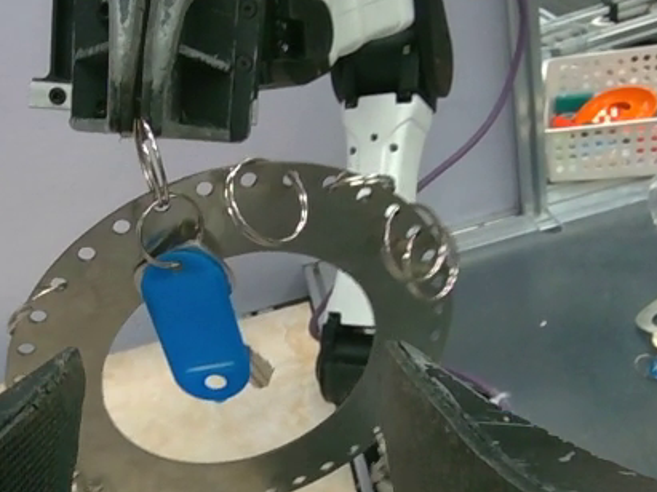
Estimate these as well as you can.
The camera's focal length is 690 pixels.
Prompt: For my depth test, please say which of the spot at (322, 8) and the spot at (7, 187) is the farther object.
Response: the spot at (7, 187)

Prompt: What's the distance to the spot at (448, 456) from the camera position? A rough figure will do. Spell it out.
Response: ten centimetres

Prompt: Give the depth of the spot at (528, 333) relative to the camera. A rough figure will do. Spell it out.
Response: seventy-four centimetres

